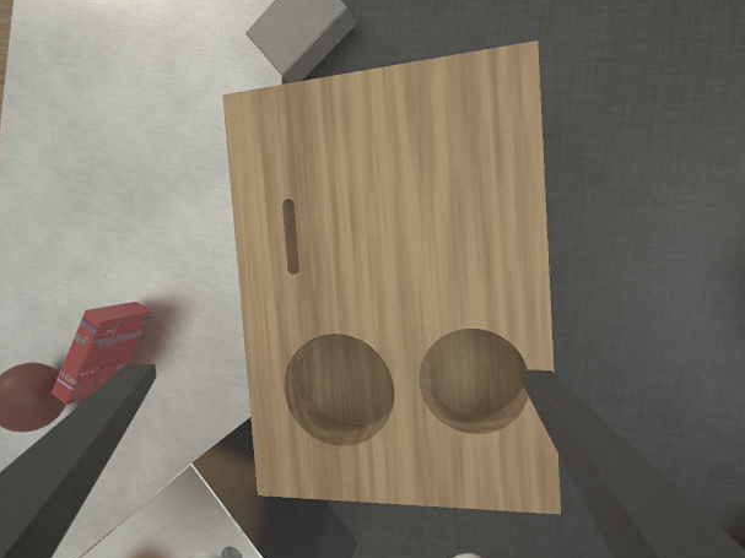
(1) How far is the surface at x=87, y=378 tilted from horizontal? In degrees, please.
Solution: 90°
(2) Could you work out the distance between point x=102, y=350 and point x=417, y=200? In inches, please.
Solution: 7.4 inches
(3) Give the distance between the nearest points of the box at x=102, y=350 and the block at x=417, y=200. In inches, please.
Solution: 3.6 inches
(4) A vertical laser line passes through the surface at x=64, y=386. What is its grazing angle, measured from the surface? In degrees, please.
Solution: 89°
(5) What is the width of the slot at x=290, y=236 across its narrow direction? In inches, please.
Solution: 0.2 inches
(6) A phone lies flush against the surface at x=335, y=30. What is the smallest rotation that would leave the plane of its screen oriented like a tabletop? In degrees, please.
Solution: 89°
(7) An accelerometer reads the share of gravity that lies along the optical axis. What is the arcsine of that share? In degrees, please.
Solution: 78°
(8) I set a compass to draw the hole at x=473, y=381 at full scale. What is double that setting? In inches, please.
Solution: 1.5 inches
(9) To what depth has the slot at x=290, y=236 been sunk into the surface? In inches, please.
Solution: 0.2 inches
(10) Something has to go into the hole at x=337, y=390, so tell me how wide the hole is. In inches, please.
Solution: 1.7 inches
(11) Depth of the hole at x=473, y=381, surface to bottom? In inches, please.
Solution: 0.8 inches
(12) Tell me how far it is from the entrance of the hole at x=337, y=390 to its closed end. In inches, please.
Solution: 0.9 inches
